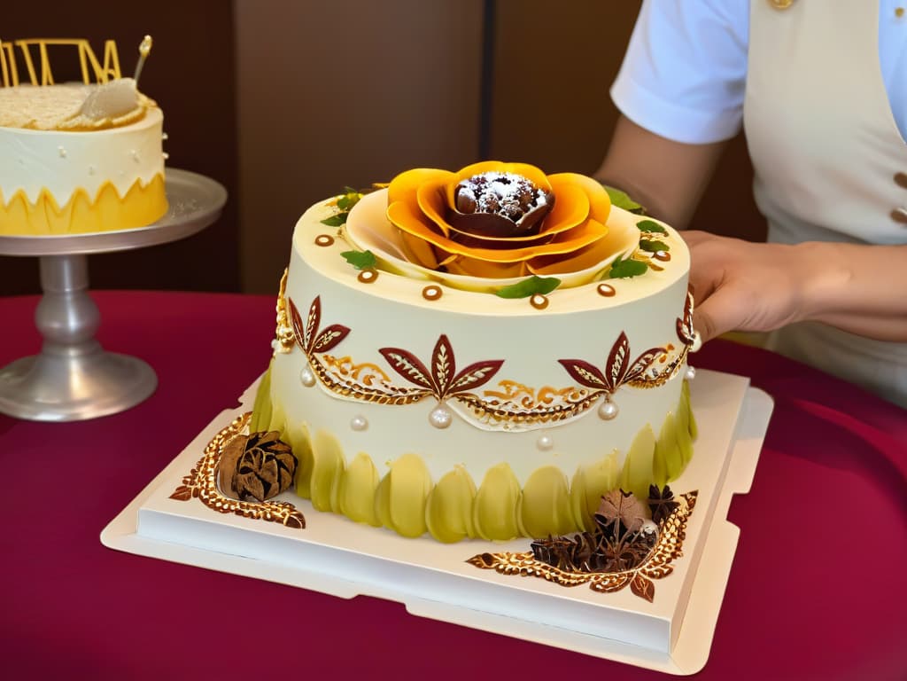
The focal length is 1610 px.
**Question:** Estimate depth: the spot at (114, 533).
**Answer:** About 838 mm.

**Question:** What's the distance from my viewpoint to the sugar flower on cake seen at (499, 223)?
**Answer:** About 817 mm.

**Question:** What distance separates the decorated cake seen at (481, 354) from the camera?
**Answer:** About 785 mm.

**Question:** How far is the spot at (427, 503) from me, looking through this camera?
**Answer:** About 818 mm.

**Question:** Can you tell how far the spot at (386, 466) is from the camera?
**Answer:** About 821 mm.

**Question:** Looking at this photo, what's the depth of the spot at (199, 564)?
**Answer:** About 812 mm.

